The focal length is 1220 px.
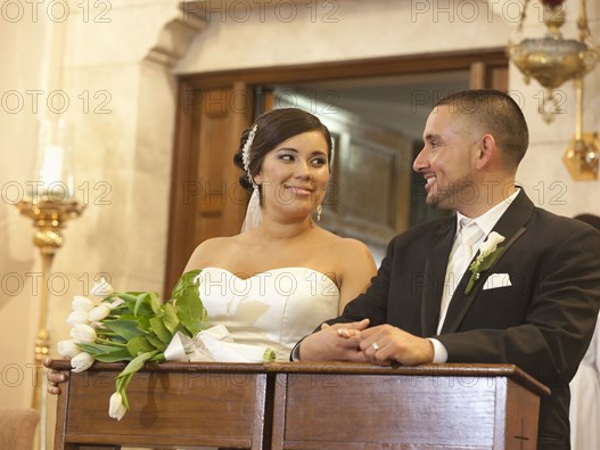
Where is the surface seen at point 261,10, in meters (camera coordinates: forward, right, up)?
(8.12, -0.26, 1.43)

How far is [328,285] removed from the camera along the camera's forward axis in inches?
183

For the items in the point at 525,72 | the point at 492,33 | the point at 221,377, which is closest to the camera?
the point at 221,377

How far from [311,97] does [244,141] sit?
4070mm

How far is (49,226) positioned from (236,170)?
55.8 inches

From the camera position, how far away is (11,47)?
805cm

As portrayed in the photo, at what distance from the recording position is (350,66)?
26.0ft

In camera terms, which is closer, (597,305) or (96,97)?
(597,305)

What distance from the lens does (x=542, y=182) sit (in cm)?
679

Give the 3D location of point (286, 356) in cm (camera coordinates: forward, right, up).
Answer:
(463, -5, -50)

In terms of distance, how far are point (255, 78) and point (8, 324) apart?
2316 millimetres

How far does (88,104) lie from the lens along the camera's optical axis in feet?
27.1

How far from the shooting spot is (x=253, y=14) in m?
8.16

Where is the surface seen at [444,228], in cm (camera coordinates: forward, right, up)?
(367, 44, -1)

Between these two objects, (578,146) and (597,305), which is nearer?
(597,305)

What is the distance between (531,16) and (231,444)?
453 cm

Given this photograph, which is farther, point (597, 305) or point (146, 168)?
point (146, 168)

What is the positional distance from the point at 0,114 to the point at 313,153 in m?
3.82

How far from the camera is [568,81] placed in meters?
6.63

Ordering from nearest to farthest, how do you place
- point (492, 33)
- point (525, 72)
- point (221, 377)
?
point (221, 377) < point (525, 72) < point (492, 33)

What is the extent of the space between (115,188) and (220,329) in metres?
4.37

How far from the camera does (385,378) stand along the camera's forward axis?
2.89m

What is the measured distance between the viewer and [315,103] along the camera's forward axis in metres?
9.16
